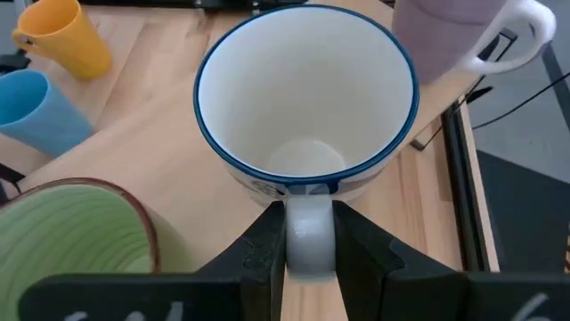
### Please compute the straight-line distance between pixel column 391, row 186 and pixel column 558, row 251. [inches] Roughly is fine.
Roughly 51 inches.

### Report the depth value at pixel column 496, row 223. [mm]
That's 1216 millimetres.

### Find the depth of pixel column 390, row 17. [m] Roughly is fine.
Around 0.32 metres.

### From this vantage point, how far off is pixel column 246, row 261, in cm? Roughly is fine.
Its depth is about 6 centimetres.

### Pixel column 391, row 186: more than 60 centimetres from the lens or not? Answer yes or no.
No.

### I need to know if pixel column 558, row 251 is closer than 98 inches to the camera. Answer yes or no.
Yes.

